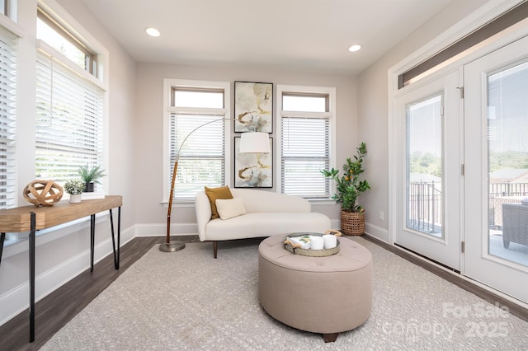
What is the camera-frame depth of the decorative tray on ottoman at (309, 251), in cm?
157.7
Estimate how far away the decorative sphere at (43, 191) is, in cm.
157.8
